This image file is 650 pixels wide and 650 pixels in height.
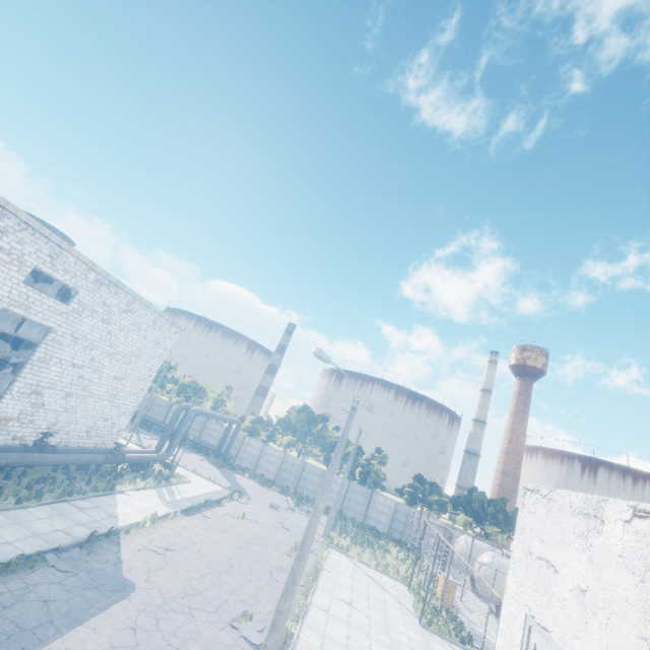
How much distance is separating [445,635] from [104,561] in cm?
1766

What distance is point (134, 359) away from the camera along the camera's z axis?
1005 inches

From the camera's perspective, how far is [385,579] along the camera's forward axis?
74.1ft

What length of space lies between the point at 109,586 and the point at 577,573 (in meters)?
13.7

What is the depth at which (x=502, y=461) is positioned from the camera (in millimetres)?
67250

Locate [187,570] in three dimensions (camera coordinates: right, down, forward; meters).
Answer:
(-5.86, 10.44, 13.83)

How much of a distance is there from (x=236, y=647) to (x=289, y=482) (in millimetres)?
30651

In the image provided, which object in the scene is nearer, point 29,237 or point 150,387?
point 29,237

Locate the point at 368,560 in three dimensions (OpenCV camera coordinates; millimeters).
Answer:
(3277, 17849, 24672)

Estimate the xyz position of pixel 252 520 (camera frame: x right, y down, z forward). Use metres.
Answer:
(-5.19, 13.99, 23.25)

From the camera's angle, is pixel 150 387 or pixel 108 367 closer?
pixel 108 367

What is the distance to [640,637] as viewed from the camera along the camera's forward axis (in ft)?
15.5

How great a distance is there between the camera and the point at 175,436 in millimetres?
26734

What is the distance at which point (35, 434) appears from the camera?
65.0 feet

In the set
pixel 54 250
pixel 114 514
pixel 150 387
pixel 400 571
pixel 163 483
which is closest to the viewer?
pixel 114 514

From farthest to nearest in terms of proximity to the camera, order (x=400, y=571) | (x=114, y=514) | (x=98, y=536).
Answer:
(x=400, y=571)
(x=114, y=514)
(x=98, y=536)

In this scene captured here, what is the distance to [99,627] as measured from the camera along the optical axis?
9.23 m

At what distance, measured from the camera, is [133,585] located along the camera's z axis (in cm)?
1152

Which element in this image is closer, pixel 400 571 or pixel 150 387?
pixel 400 571

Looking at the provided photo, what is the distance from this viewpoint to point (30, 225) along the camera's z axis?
16.1 metres

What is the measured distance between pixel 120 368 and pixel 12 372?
6.39 m

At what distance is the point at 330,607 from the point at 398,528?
2471 centimetres

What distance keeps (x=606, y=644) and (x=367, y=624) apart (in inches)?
553
